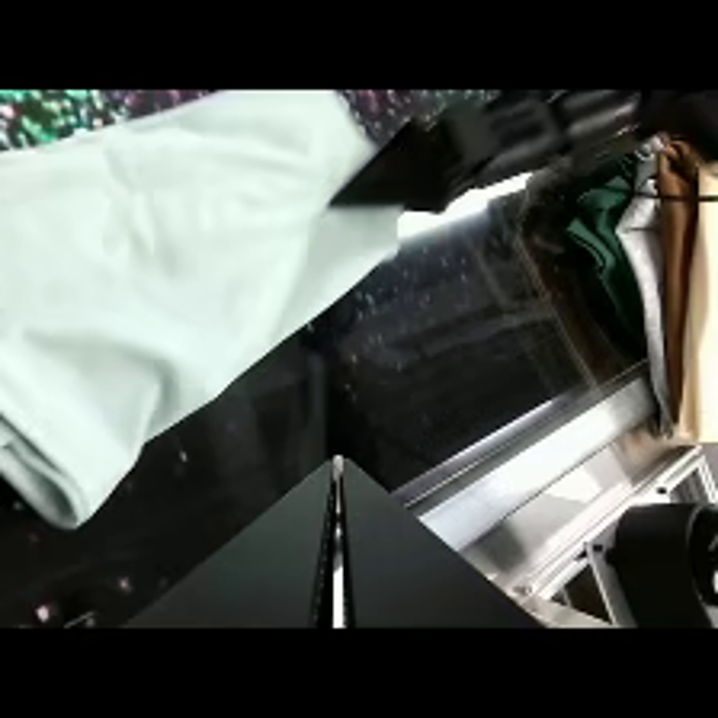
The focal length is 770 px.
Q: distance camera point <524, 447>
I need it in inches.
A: It's about 26.7 inches away.
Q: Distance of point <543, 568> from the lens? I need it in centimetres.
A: 64.6 centimetres or so.
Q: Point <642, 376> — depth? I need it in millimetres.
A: Maybe 808 millimetres.
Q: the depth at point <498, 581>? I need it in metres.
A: Maybe 0.627 metres.
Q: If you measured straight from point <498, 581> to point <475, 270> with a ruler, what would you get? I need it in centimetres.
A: Roughly 26.6 centimetres.
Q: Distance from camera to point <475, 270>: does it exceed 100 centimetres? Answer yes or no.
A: No.
